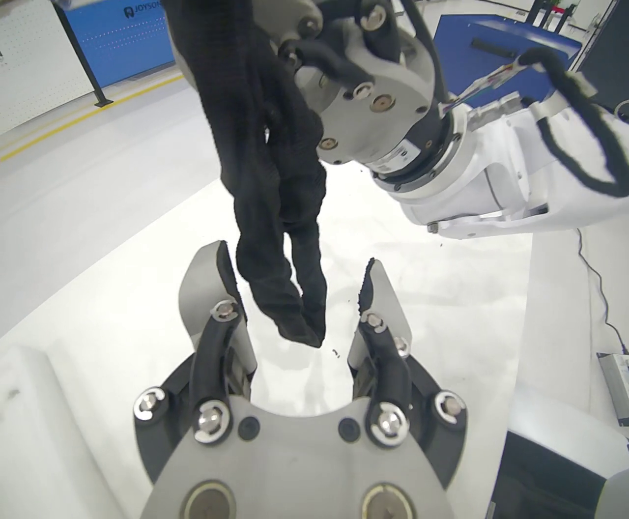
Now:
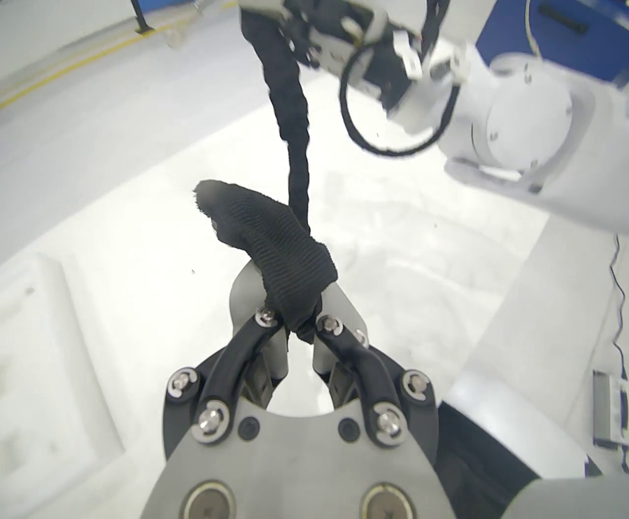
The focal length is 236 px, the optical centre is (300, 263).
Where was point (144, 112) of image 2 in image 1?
[111, 179]
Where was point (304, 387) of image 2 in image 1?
hidden
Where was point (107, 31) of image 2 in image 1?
[65, 106]
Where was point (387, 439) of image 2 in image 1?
on the gripper
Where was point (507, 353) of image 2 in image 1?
[515, 356]
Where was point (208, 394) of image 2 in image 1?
on the gripper
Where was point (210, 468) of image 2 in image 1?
on the gripper
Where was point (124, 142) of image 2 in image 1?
[92, 211]
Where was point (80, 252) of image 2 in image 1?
[68, 337]
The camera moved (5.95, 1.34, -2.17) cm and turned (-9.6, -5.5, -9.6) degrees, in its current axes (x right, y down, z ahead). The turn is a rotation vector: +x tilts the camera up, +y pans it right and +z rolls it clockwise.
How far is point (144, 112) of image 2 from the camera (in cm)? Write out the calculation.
In image 1: (111, 179)
Lens distortion: too large to triangulate
Depth ≈ 143.2 cm
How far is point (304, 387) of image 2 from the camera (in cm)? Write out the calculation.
In image 1: hidden, so can't triangulate
Depth ≈ 28.7 cm
